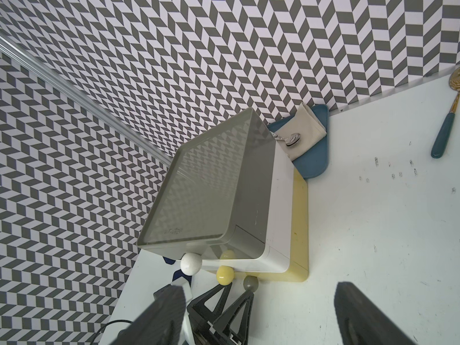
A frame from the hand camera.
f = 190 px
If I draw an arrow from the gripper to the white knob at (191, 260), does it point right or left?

left

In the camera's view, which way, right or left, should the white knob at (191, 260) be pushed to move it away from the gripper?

left

